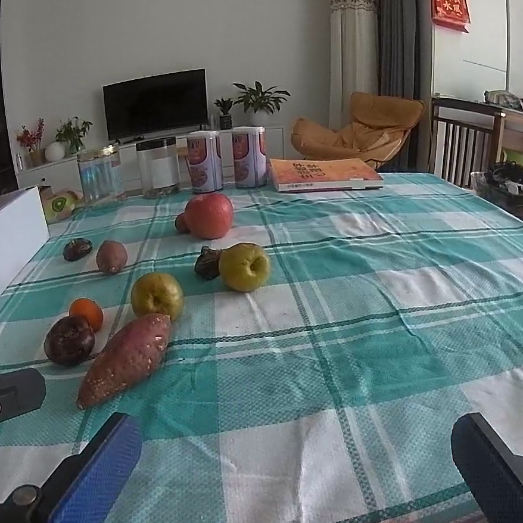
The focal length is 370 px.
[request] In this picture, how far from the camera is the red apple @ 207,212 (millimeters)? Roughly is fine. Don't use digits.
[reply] four hundred fifty-four millimetres
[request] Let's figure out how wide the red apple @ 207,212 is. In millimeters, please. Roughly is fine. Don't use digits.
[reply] sixty-six millimetres
